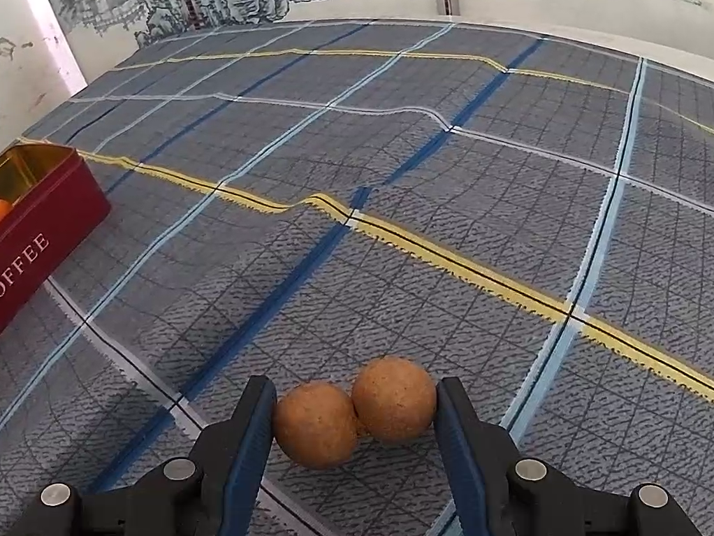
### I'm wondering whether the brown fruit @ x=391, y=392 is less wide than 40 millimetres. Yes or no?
yes

